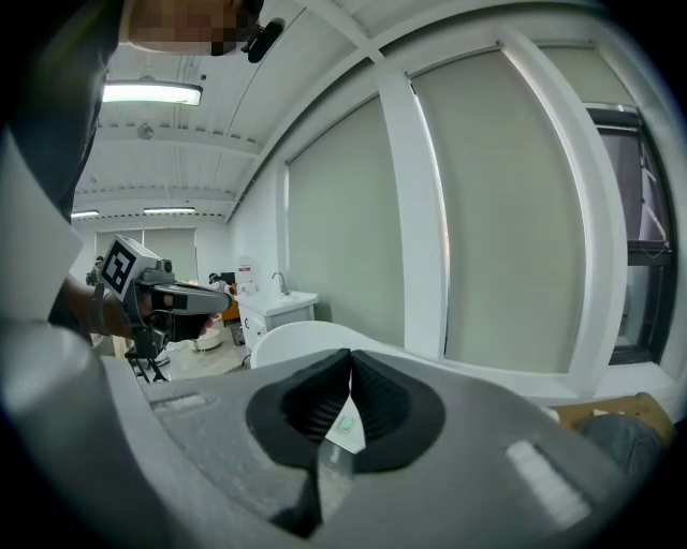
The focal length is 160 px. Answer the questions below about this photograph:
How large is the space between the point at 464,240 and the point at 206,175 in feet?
13.161

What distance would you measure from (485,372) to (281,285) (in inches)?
83.60

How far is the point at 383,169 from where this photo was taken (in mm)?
1081

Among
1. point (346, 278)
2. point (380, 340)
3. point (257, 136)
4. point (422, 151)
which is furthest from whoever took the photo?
point (257, 136)

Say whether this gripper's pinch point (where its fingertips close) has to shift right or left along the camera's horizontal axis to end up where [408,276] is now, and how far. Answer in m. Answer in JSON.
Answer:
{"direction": "right", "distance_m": 0.346}

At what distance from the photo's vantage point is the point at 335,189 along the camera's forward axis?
1.431 meters

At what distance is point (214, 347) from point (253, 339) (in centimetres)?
120.1

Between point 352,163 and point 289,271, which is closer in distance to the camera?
point 352,163

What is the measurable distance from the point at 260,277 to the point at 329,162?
203.4 cm

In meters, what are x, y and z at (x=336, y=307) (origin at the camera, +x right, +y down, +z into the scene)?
(-0.103, 0.364, 1.515)

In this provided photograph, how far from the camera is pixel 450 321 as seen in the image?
33.32 inches

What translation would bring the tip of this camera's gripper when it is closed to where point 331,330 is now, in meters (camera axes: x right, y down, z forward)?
(-0.114, 0.407, 1.051)

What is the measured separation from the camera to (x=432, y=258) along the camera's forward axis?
77.4cm

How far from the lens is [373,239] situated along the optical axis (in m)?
1.196

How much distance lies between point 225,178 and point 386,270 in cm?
361.0

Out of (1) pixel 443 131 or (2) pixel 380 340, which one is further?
(2) pixel 380 340

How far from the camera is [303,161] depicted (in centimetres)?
178.2

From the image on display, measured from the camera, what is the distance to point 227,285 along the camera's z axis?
10.550 ft

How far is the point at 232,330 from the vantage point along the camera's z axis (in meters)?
2.018

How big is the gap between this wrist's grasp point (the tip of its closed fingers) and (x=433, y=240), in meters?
0.819

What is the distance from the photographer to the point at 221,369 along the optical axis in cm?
141.9

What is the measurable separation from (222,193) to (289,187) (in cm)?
243.9

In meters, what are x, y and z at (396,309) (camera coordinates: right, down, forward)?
(0.345, 0.284, 1.094)

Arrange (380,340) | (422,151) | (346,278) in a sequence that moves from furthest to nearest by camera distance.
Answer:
(346,278) > (380,340) > (422,151)

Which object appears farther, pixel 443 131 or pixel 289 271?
pixel 289 271

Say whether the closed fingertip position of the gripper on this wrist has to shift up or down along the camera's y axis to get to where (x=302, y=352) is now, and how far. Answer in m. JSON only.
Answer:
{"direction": "down", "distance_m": 0.521}

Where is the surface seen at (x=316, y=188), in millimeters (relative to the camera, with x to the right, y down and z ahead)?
(-337, -871, 1625)
